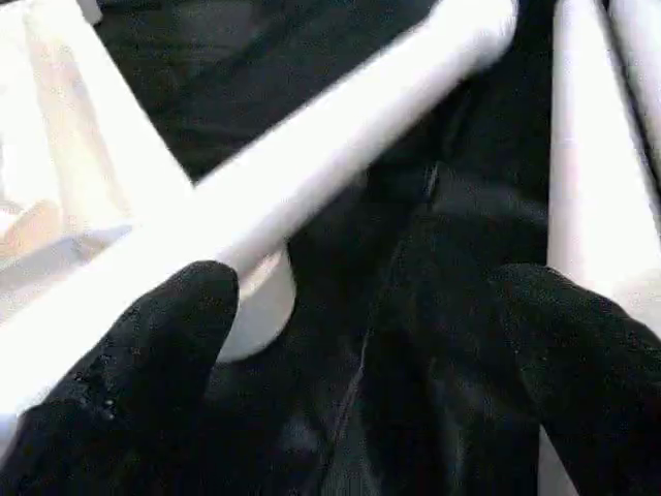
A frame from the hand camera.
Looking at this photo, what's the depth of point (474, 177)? It's roughly 227 mm from the lens.
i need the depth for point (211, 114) Its depth is about 299 mm.
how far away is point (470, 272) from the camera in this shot 185 mm, roughly.
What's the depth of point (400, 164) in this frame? About 245 mm from the camera.
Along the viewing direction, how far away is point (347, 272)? It's 195 mm away.
